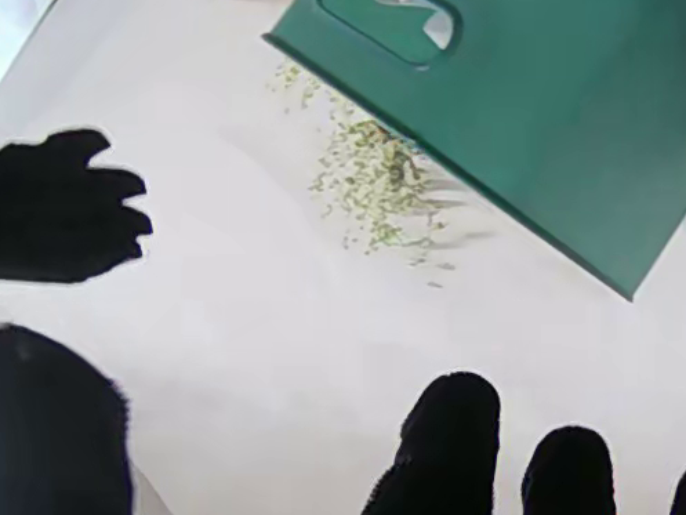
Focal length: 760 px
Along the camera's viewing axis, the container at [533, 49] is 29.4 cm out.
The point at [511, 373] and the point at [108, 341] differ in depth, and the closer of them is the point at [511, 373].
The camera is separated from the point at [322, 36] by 34.0 cm.
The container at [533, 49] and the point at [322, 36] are 9.4 cm apart.
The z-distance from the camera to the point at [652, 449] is 57.4 cm.
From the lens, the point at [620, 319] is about 62.4 cm away.
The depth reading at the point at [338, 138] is 84.6 cm.
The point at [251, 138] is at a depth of 93.4 cm.
